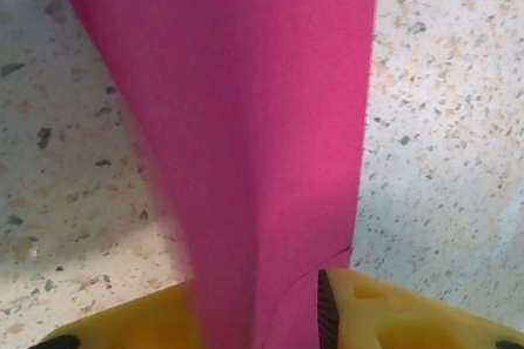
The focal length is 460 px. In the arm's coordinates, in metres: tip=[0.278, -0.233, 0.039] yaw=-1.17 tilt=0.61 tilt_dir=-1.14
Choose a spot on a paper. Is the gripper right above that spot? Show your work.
Paper: at (259, 74)
Spot straight below the gripper: (223, 217)
Gap right in the image ≈ 0.013 m
Gap up in the image ≈ 0.035 m
Image right, in the arm's axes = (cos(yaw), sin(yaw)) = (cos(-1.17), sin(-1.17)) = (0.390, -0.921)
Image up, in the arm's axes = (-sin(yaw), cos(yaw)) = (0.921, 0.390)
Move = gap right × image right + gap up × image up = 0.013 × (0.390, -0.921) + 0.035 × (0.921, 0.390) = (0.037, 0.002) m
Target = tip + move = (0.278, -0.233) + (0.037, 0.002) = (0.315, -0.231) m
Distance to move = √(0.037² + 0.002²) = 0.037 m
Lined up (within 0.02 m)? 0.037 ≥ 0.02, so no
